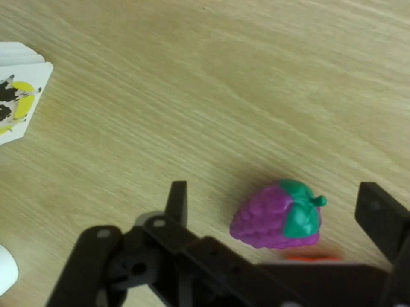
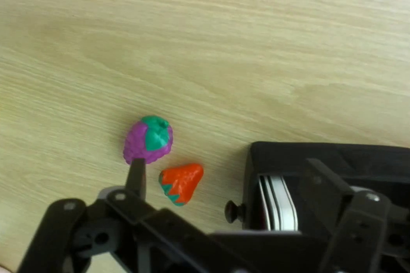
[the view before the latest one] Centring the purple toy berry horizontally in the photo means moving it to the left.
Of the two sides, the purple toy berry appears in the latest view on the left.
